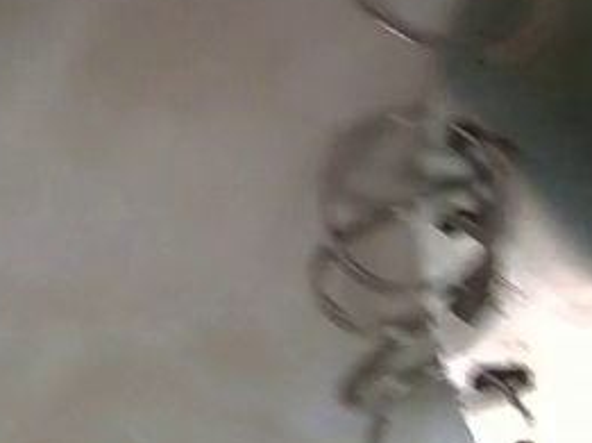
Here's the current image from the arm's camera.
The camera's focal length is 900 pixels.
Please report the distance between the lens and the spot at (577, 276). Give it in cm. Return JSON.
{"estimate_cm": 12}
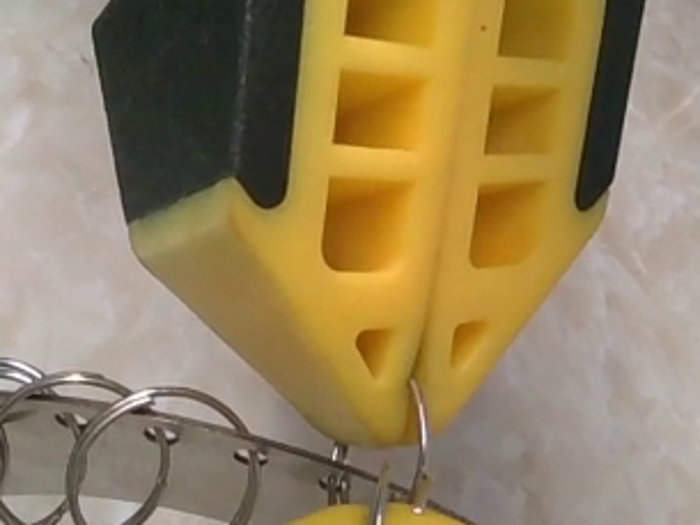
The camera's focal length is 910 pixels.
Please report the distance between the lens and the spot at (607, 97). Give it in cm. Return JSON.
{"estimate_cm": 11}
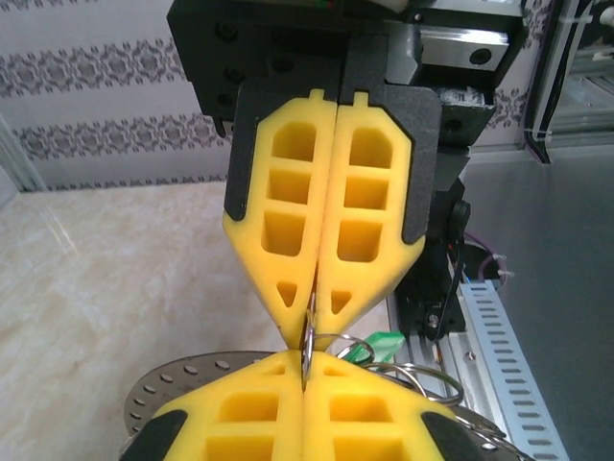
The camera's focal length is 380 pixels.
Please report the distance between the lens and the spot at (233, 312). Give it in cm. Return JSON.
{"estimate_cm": 47}
